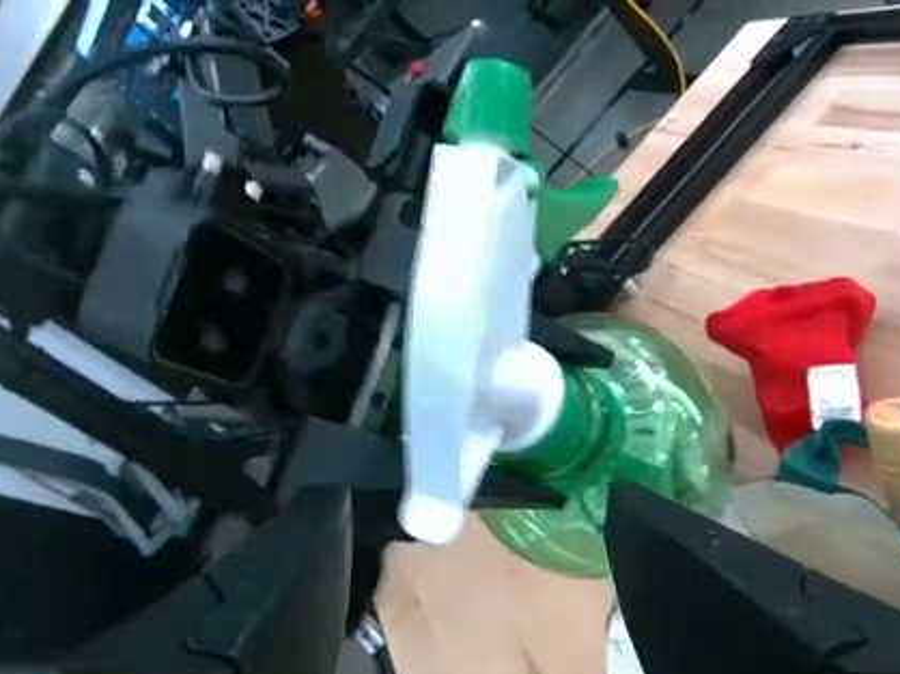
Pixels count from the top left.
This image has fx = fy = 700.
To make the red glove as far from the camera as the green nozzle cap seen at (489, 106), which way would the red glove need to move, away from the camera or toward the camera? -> Toward the camera
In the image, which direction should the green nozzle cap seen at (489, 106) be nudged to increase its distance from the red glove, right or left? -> Left
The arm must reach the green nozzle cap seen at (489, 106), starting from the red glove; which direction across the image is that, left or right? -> Left
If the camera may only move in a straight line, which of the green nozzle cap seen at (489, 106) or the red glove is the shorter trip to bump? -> The green nozzle cap
